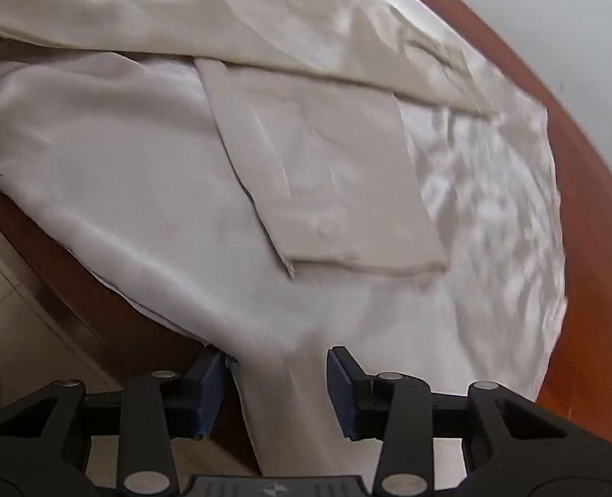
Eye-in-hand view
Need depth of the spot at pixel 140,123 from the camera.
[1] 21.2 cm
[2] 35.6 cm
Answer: 1
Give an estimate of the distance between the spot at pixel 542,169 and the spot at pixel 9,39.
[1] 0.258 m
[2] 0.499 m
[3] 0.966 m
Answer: 2
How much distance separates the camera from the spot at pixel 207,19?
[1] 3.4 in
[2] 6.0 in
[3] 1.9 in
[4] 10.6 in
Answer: 4
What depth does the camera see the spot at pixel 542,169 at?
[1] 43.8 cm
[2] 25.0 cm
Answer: 1
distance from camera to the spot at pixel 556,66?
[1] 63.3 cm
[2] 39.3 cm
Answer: 1
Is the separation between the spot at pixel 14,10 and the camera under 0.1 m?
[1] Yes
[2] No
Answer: 2
